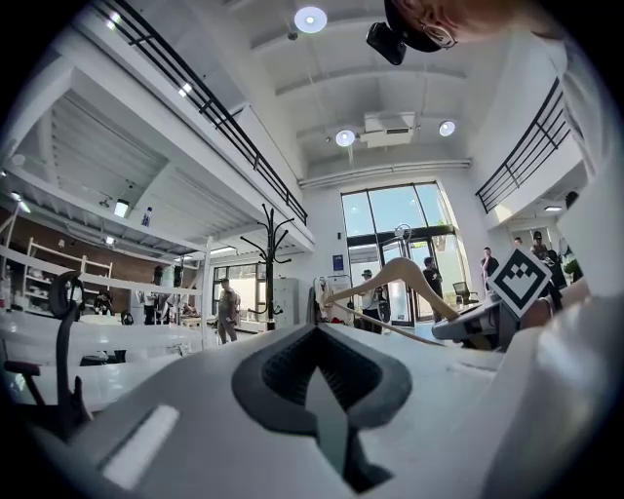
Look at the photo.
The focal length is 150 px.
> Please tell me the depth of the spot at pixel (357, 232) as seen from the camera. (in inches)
About 170.5 in.
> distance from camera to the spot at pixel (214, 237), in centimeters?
Approximately 322.5 cm.
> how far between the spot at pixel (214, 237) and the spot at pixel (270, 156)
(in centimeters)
~240.7 cm
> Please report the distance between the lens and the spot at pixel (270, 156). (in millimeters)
It's 3160 mm away.
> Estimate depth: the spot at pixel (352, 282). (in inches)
It's about 159.3 in away.
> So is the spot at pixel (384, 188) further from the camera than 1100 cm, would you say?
no
